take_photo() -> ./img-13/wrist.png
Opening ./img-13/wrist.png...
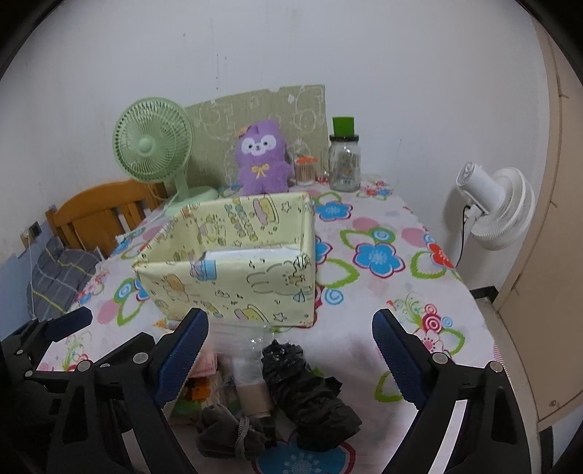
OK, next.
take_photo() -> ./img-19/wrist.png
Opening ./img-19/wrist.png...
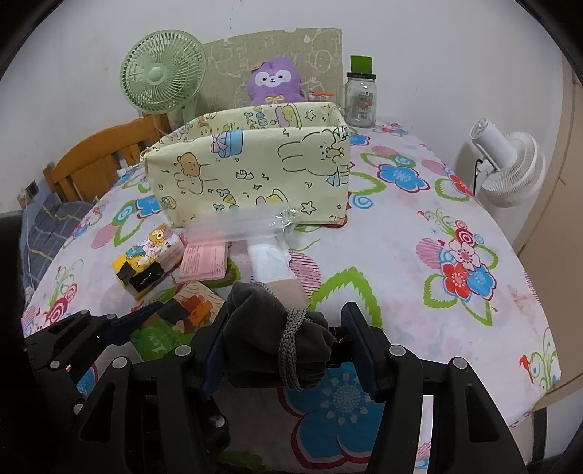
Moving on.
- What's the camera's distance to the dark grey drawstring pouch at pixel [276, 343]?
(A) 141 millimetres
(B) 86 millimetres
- B
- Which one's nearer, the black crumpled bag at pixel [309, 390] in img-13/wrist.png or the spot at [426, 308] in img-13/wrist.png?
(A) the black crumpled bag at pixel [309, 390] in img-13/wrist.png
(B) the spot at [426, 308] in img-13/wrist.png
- A
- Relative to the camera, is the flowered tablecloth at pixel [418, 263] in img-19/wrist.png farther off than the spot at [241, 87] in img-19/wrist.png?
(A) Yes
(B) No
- B
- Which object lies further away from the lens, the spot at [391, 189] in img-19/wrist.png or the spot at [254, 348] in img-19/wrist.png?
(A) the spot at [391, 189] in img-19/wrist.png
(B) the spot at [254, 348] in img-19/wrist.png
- A
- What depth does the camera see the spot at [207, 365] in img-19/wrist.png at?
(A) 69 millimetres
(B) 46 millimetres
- A
